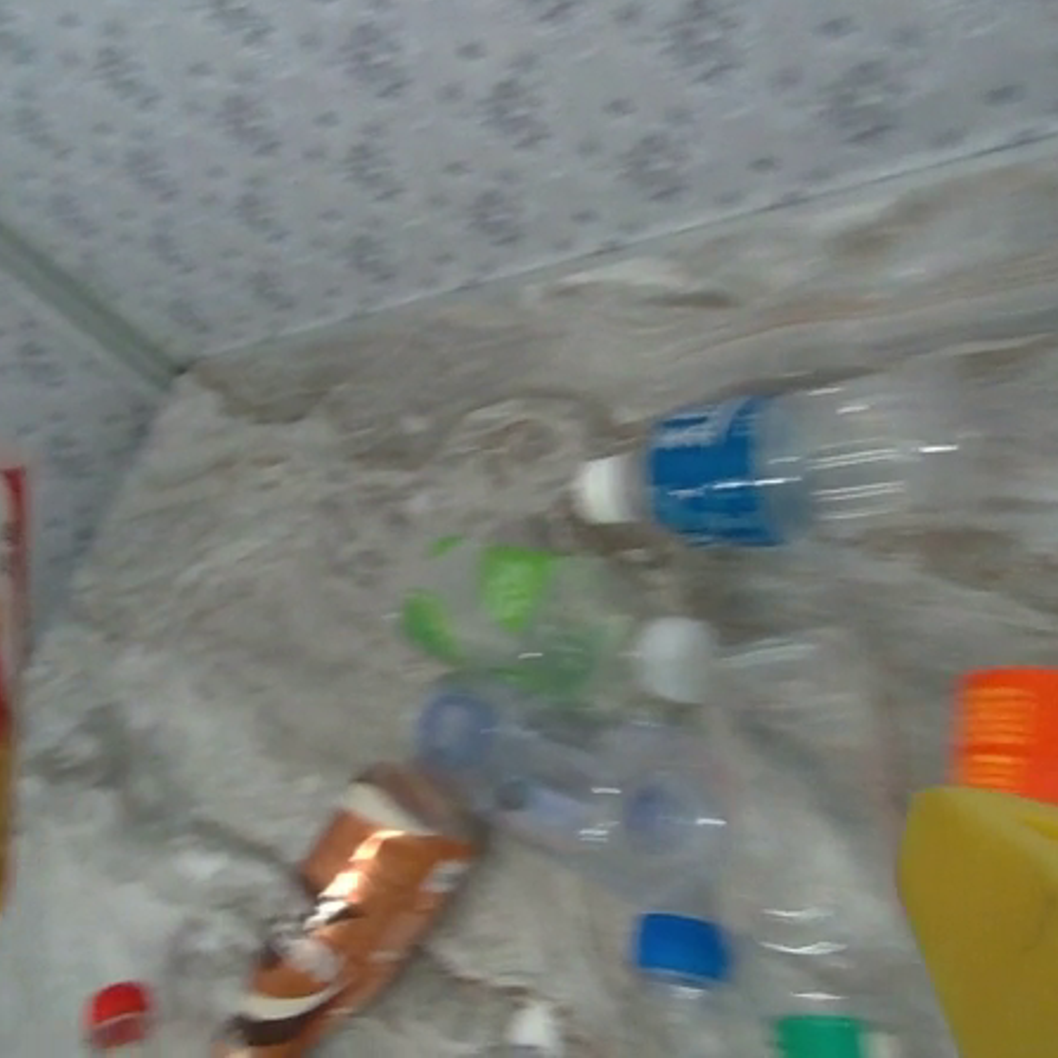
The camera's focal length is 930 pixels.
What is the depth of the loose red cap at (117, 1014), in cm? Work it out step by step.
Actual size ≈ 3.0 cm
Opposite edges: (83, 1019), (149, 1010)
Size in pixels = √((149 - 83)² + (1019 - 1010)²) = 67 px
Distance = focal length × actual size / size in pixels = 930 × 3.0 / 67 = 41.6 cm
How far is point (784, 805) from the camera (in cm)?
33.7
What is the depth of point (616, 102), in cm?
50.6
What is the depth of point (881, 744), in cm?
32.8
